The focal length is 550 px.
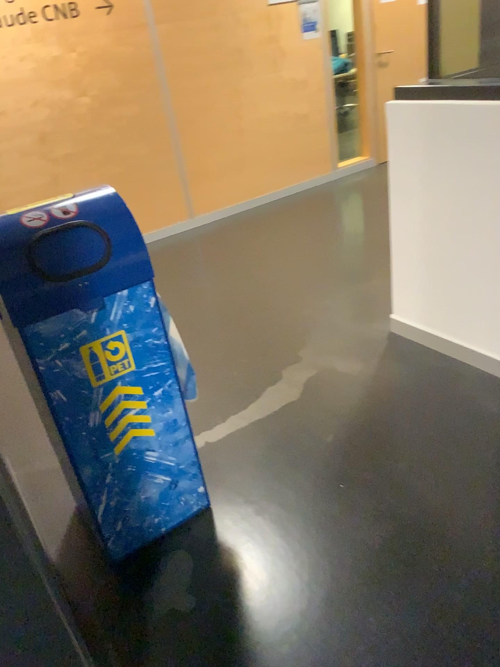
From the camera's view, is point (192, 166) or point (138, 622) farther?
point (192, 166)

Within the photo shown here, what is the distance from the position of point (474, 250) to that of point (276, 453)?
1.09 m

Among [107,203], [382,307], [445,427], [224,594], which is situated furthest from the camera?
[382,307]

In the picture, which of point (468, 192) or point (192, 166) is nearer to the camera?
point (468, 192)

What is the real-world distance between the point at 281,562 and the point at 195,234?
3293 millimetres

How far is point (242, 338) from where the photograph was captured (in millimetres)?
2881

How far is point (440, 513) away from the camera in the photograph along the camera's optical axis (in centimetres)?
171

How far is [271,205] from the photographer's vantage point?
4988 millimetres

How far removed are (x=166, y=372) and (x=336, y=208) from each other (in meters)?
3.31

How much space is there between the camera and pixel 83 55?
3.96 meters

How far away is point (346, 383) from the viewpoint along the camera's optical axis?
2.41 metres

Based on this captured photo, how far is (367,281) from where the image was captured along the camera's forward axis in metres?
3.30

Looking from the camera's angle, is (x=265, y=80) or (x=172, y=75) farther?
(x=265, y=80)

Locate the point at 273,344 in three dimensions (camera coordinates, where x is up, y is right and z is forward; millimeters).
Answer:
(-89, 124, 2797)

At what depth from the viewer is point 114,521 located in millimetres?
1713

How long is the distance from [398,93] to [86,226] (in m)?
1.43

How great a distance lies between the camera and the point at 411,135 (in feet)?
7.15

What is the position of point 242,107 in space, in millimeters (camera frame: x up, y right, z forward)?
(1914, -58, 4836)

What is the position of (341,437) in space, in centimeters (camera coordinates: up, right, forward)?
(-42, 35, 209)

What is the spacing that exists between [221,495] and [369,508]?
0.50 m

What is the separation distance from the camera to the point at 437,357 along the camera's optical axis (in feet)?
8.09

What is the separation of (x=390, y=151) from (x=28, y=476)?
1.92m

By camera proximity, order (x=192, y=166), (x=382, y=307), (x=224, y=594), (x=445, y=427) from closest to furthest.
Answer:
(x=224, y=594), (x=445, y=427), (x=382, y=307), (x=192, y=166)
